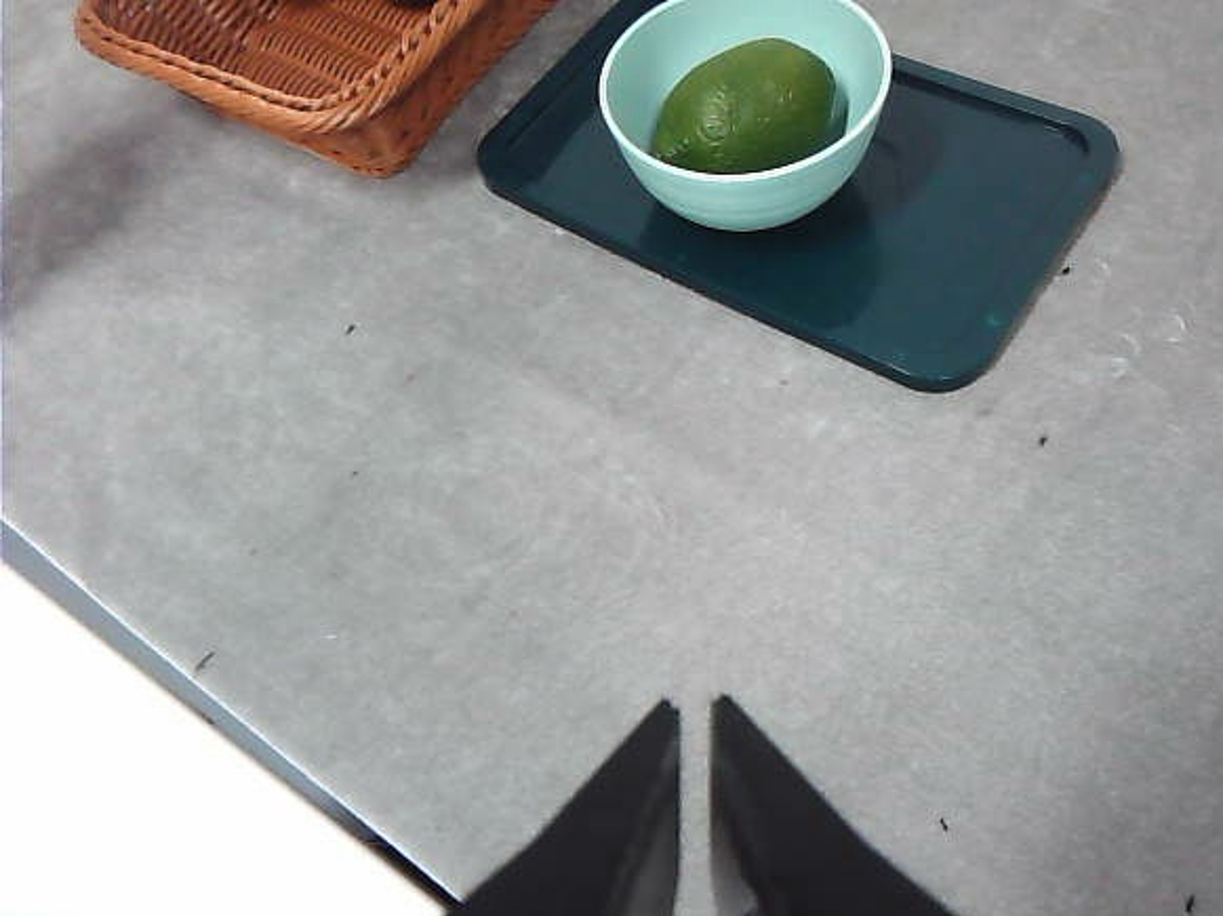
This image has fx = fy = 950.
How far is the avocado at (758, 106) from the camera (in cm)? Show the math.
True span ≈ 8.1 cm
Endpoints: (651, 142), (834, 81)
Span in the image = √((834 − 651)² + (142 − 81)²) = 193 px
Depth = focal length × true span ÷ span in the image = 950 × 8.1 ÷ 193 = 39.9 cm
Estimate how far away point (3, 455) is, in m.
0.418
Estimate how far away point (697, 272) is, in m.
0.418
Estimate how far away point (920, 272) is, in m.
0.407
